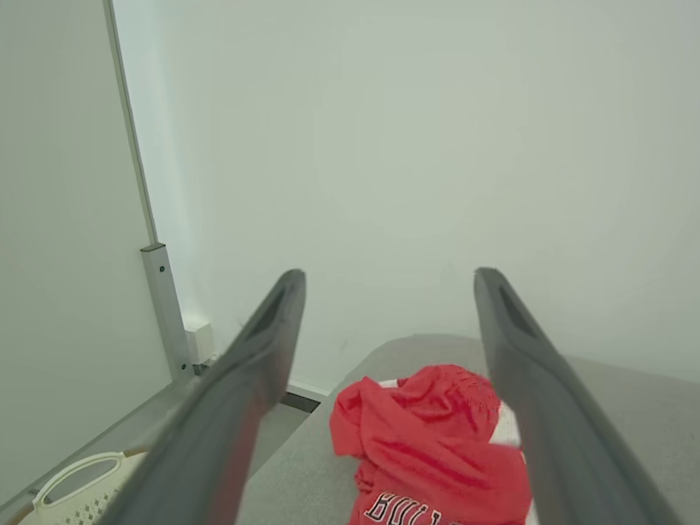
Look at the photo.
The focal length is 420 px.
Operator: Of the cream perforated basket @ column 61, row 512 and the point at column 141, row 425, which sits deeper in the scene?
Robot: the point at column 141, row 425
Operator: How much greater is the camera distance to the point at column 31, row 136 than to the point at column 261, row 343?
Robot: 0.568m
Operator: Tell which is farther away: the point at column 185, row 256 or the point at column 534, row 231.
Robot: the point at column 185, row 256
Operator: If I'm looking through this camera, how far away is the point at column 367, row 397?
Robot: 0.312m
